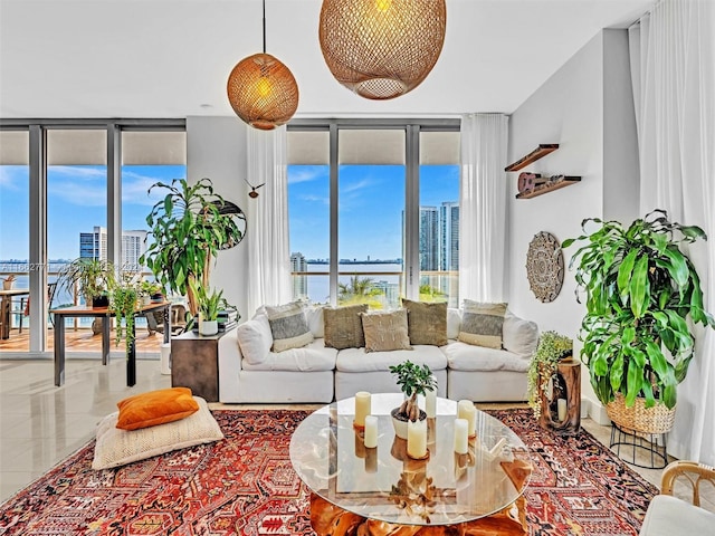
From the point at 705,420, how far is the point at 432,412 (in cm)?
163

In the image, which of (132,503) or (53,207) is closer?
(132,503)

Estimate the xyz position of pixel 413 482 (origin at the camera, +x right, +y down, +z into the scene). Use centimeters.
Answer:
(23, 86, 169)

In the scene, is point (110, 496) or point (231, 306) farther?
point (231, 306)

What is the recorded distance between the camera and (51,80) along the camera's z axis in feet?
13.1

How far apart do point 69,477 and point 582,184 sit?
4025 millimetres

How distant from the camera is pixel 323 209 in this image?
5117 millimetres

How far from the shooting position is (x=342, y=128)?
509 centimetres

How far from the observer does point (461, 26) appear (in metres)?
3.03

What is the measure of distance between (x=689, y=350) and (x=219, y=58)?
3972mm

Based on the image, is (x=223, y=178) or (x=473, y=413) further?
(x=223, y=178)

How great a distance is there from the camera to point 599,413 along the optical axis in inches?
127

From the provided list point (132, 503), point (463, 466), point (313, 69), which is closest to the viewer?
point (463, 466)

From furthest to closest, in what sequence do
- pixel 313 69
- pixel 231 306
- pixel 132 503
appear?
pixel 231 306, pixel 313 69, pixel 132 503

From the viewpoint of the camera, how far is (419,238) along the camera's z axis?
5.12 meters

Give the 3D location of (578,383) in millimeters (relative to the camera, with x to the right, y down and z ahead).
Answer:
(1586, 831, 3045)

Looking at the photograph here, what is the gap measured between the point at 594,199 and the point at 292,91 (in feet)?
7.73

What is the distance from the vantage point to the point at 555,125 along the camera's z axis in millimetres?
3834

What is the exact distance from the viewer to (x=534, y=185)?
395cm

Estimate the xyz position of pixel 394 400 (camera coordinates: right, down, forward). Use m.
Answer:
(0.24, 0.83, 2.67)

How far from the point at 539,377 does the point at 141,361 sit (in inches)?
174

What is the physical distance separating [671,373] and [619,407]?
15.5 inches

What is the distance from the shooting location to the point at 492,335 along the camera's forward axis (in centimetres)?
393
